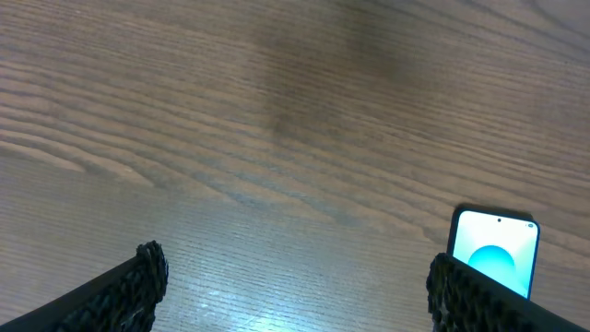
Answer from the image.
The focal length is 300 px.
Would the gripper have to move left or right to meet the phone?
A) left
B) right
B
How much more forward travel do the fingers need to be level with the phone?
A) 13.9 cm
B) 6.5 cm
A
